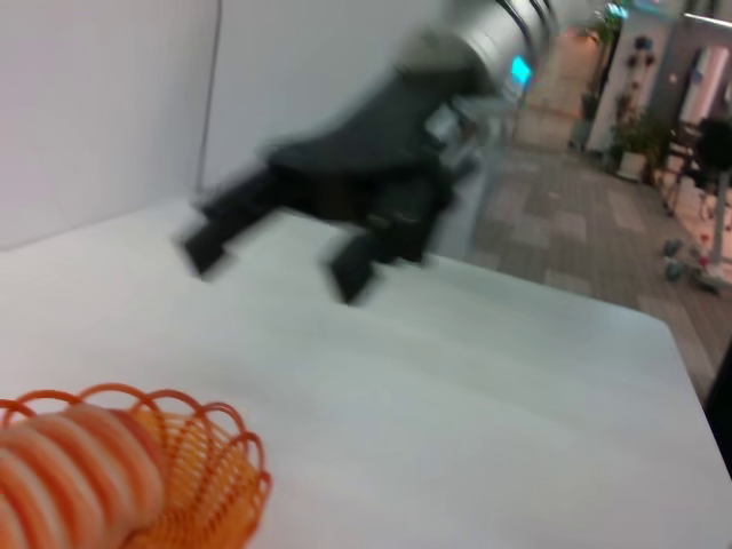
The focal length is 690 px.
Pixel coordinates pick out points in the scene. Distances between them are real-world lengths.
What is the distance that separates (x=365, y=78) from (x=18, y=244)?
44.7 centimetres

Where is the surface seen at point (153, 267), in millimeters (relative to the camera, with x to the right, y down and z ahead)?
(-189, -10, 645)

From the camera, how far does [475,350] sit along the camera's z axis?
629 millimetres

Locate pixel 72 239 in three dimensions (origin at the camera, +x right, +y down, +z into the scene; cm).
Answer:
(-26.8, -3.6, 66.0)

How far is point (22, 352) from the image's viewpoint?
18.39 inches

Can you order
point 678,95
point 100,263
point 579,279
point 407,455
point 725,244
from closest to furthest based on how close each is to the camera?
point 407,455 < point 100,263 < point 579,279 < point 725,244 < point 678,95

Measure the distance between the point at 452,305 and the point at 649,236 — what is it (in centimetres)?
358.7

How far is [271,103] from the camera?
87.1 centimetres

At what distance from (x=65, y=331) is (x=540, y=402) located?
0.367 meters

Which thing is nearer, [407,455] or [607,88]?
[407,455]

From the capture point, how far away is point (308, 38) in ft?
2.759

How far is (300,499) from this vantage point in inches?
15.67

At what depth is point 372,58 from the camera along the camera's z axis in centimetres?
84.4

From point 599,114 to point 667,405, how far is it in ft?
17.604

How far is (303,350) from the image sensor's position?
55.8 centimetres

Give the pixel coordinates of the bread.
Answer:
[81,462]

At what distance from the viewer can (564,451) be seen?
0.502 m

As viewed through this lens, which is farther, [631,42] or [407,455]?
[631,42]
